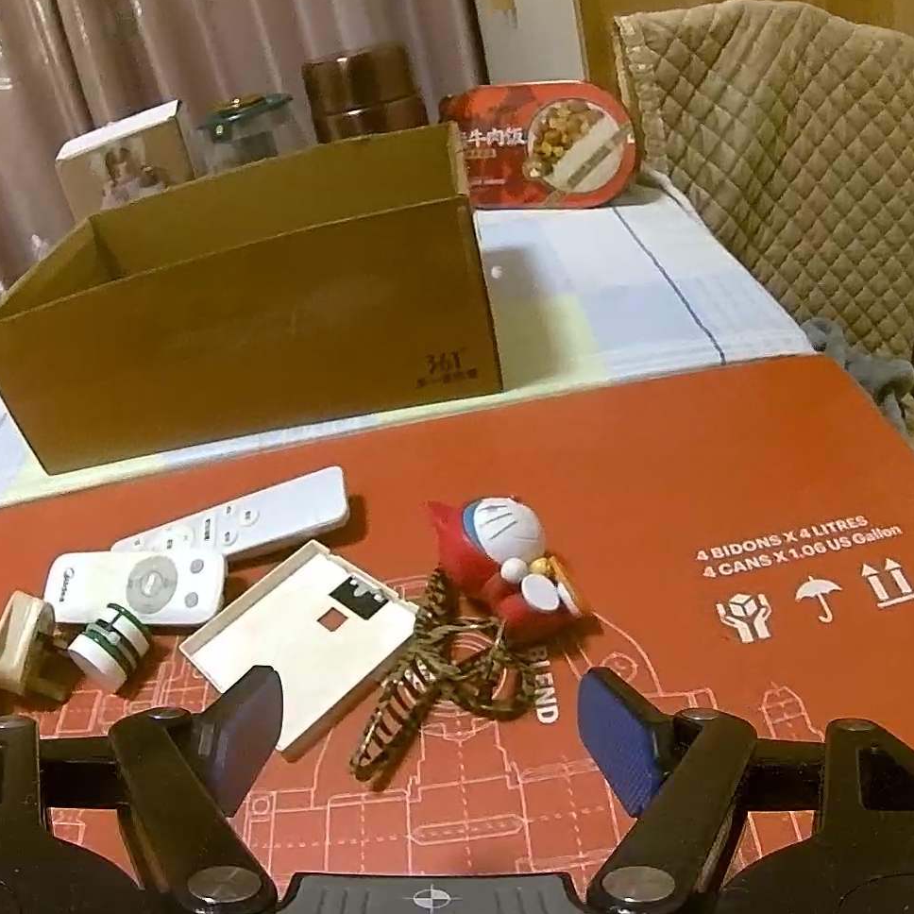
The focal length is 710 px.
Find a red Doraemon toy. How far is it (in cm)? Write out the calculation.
Pixel: (492, 550)
Edges: (469, 502), (537, 641)
Span in the image = sqrt((537 - 469)^2 + (641 - 502)^2) = 155 px
True span: about 6.4 cm
Depth = focal length * true span / span in the image = 710 * 6.4 / 155 = 29.3 cm
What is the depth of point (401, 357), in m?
0.412
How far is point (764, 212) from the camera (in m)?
0.709
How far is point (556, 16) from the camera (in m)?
0.703
